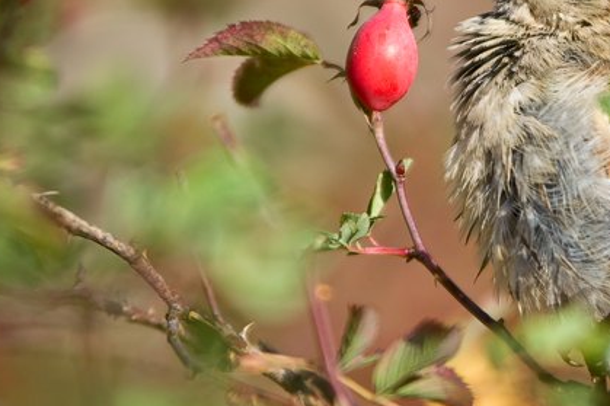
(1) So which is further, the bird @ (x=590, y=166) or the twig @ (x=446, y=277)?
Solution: bird
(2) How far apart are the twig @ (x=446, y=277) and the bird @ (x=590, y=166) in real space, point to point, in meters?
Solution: 0.075
